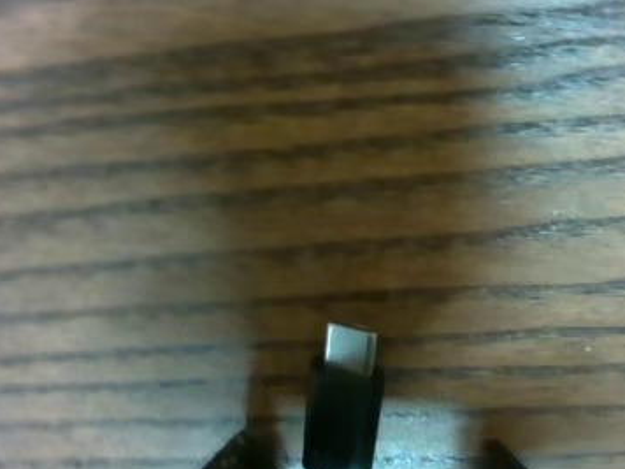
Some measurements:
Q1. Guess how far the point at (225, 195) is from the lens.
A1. around 9.0 centimetres

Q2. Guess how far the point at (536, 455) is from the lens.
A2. around 9.3 centimetres

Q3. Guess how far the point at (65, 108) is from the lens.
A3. around 9.0 centimetres

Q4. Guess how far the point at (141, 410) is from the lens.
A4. around 10.1 centimetres

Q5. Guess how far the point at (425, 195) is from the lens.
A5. around 8.5 centimetres

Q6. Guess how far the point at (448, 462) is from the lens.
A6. around 9.6 centimetres

